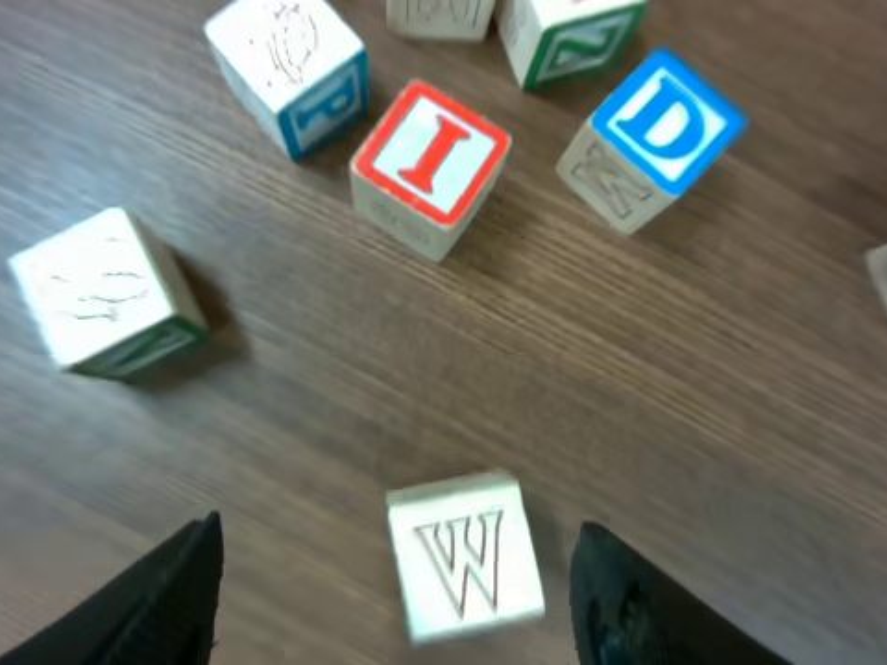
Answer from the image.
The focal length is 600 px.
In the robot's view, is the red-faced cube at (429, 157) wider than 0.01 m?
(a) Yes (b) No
(a)
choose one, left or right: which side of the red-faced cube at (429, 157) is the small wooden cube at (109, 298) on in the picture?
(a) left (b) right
(a)
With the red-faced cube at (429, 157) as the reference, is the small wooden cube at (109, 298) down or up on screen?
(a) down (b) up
(a)
